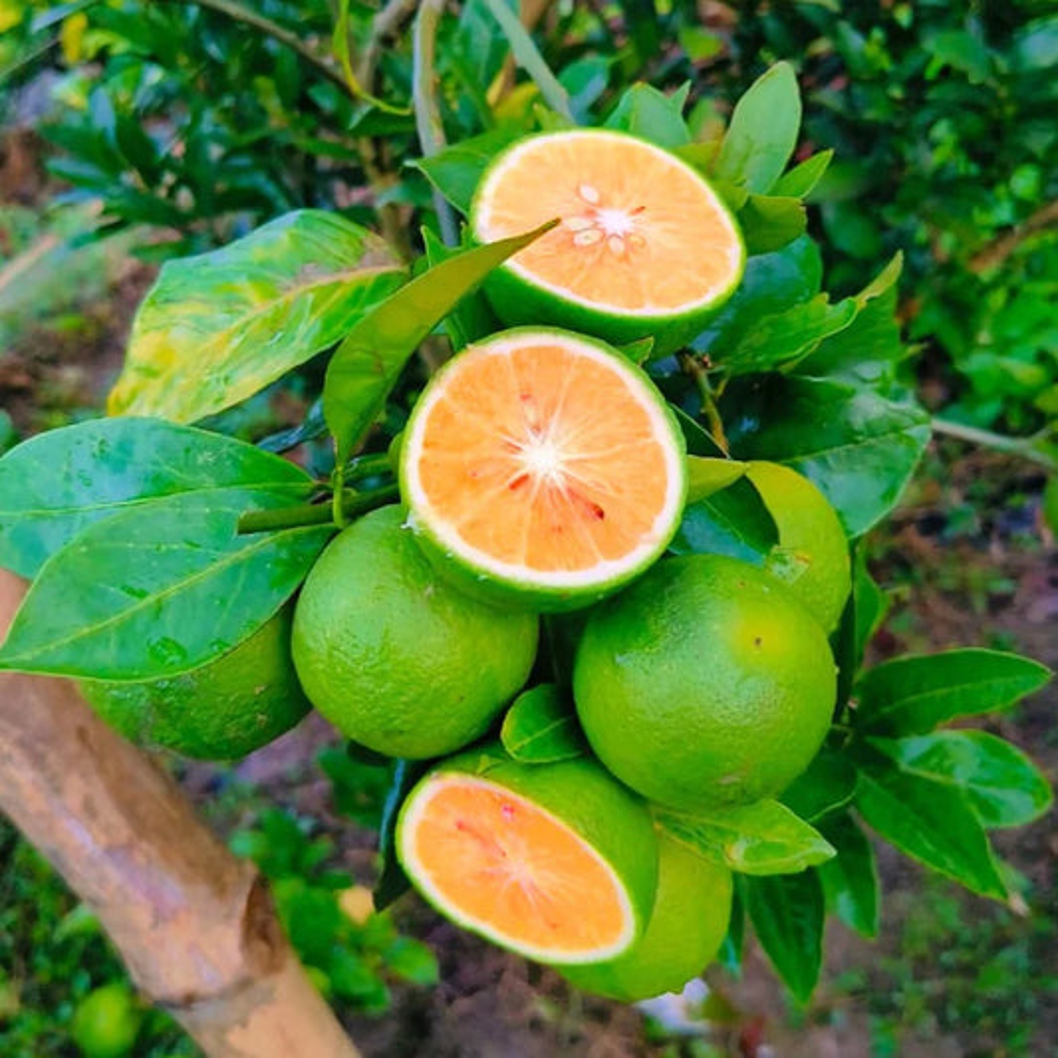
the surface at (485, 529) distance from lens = 41 centimeters.
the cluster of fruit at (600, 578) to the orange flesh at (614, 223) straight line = 10 centimeters.
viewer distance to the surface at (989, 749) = 57 centimeters.
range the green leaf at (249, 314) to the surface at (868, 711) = 23 centimeters.
